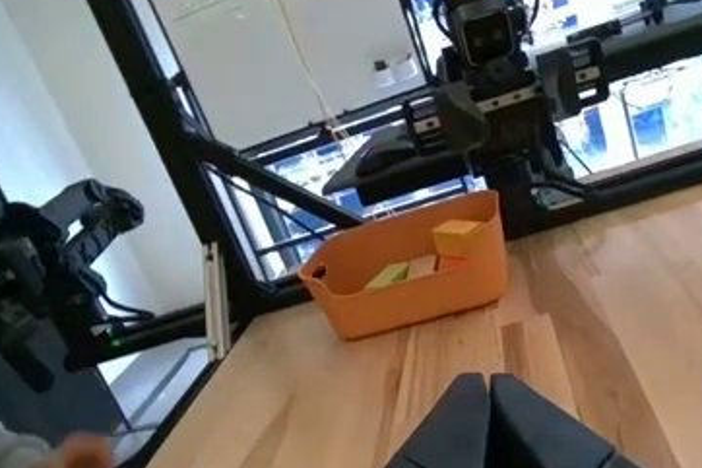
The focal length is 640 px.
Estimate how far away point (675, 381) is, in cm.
40.5
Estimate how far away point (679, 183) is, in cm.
73.0
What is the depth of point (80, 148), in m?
3.119
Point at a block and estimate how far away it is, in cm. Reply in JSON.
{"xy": [452, 232], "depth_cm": 63.5}
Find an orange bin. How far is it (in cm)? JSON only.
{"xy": [367, 311], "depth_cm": 61.1}
